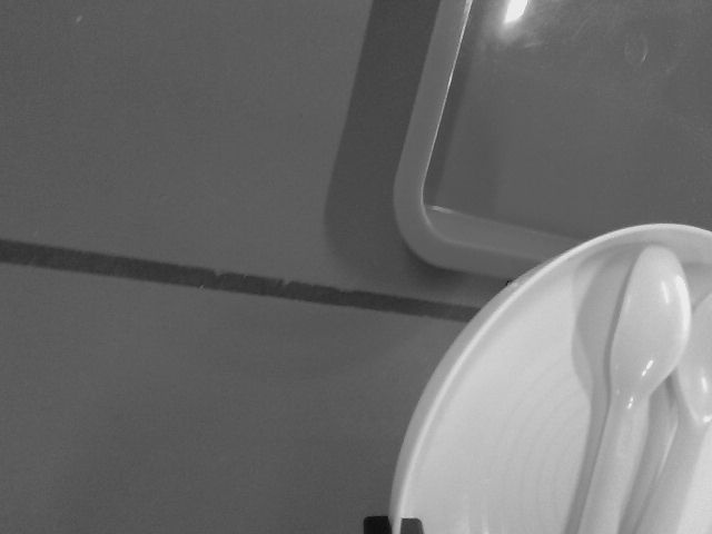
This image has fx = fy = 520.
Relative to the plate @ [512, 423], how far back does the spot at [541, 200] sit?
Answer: 0.125 m
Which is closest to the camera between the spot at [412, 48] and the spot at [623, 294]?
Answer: the spot at [623, 294]
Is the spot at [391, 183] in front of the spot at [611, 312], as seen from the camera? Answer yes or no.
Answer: no
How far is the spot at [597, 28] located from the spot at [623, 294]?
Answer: 0.176 m
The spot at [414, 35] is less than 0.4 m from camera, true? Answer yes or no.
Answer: yes
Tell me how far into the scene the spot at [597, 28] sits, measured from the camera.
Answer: 0.277 m
